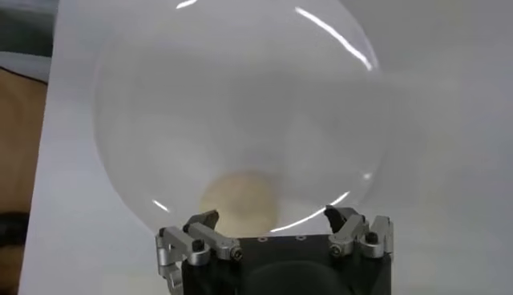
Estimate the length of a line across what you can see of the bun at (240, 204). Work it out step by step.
Physical size ≈ 8.8 cm
Edge pixels: (199, 204), (277, 204)
Apparent size = 277 − 199 = 78 px
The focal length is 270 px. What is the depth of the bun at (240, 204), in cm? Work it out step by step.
Distance from the camera = focal length × physical size ÷ apparent size = 270 × 8.8 ÷ 78 = 30.5 cm
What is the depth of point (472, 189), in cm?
33.5
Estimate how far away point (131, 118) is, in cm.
28.5
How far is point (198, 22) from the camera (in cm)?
29.1
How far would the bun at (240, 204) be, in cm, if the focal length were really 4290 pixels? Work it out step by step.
Distance from the camera = focal length × physical size ÷ apparent size = 4290 × 8.8 ÷ 78 = 484.0 cm
